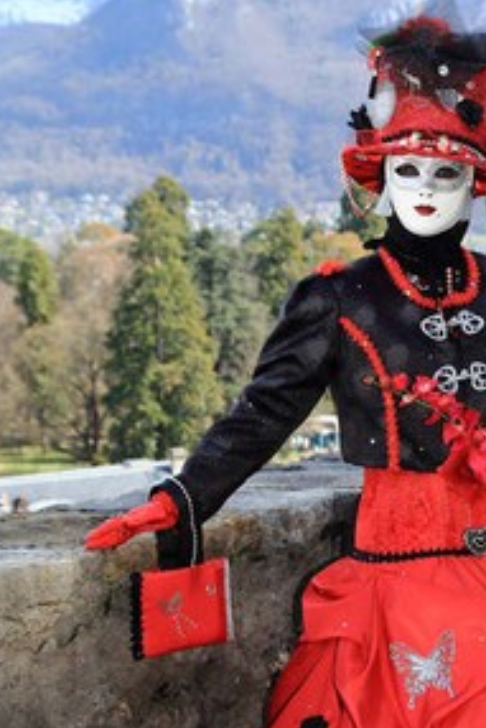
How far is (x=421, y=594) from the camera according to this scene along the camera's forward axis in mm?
3131

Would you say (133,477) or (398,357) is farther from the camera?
(133,477)

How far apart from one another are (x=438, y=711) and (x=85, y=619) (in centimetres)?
59

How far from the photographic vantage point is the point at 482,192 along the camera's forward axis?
11.2 feet

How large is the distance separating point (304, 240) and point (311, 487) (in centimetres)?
7370

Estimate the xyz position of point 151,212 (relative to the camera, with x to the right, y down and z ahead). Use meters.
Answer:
(-3.28, -5.43, 67.33)

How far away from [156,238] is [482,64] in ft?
211

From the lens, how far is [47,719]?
2905mm

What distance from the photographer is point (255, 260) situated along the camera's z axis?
241 feet

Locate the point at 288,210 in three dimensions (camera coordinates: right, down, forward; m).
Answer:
(1.85, -6.19, 75.16)

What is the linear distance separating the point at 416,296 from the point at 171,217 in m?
66.3

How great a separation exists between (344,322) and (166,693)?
72 centimetres

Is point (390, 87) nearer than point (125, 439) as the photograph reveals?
Yes

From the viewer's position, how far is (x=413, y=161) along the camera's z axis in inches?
130

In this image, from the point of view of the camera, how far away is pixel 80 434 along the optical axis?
78.0 meters

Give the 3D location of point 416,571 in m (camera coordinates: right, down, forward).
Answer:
(0.30, 0.36, 3.19)

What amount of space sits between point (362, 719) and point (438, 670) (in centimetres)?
15

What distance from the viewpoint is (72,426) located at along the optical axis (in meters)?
78.1

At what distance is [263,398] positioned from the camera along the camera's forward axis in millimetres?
3242

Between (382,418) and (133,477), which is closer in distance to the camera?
(382,418)

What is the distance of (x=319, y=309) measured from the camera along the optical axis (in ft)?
10.8
